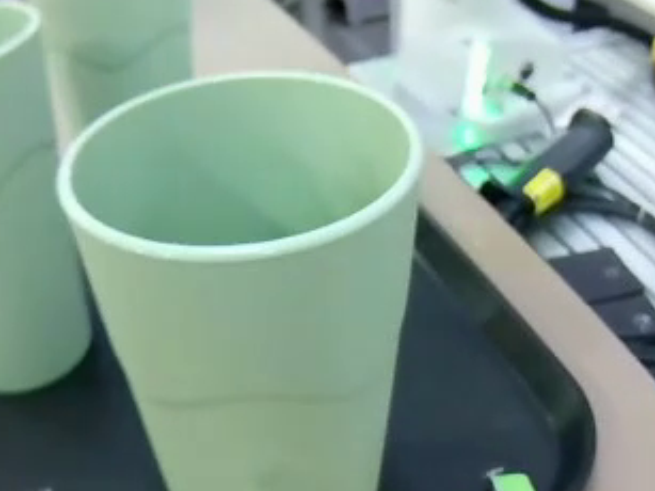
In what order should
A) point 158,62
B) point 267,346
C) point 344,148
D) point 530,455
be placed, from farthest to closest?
1. point 158,62
2. point 530,455
3. point 344,148
4. point 267,346

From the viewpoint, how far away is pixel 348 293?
0.165 m

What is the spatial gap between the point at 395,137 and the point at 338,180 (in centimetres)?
3.0

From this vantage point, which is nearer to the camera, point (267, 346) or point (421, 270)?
point (267, 346)

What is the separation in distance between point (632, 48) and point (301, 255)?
3.182 ft

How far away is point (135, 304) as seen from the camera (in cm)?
16.0

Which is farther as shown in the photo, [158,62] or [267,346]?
[158,62]

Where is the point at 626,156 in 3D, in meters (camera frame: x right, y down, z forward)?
(0.310, -0.090, 0.763)

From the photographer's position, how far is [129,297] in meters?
0.160

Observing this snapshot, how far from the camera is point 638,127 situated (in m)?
0.811

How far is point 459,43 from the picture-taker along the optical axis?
771mm

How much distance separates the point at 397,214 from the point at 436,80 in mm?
665

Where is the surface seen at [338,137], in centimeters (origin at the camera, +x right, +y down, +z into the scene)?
(0.3, -3.0, 21.3)

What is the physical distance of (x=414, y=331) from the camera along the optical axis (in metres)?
0.360

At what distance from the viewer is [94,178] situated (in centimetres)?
19.4

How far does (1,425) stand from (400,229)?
0.229 meters

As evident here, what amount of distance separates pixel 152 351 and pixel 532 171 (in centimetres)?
54.9

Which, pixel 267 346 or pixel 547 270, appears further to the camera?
pixel 547 270

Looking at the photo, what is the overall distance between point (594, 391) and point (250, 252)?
23.0 cm

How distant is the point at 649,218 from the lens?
66.2 cm

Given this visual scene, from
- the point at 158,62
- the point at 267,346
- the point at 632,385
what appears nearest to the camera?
the point at 267,346

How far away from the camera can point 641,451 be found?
0.979 feet

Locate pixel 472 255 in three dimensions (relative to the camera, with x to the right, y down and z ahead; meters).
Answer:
(0.077, 0.005, 0.405)
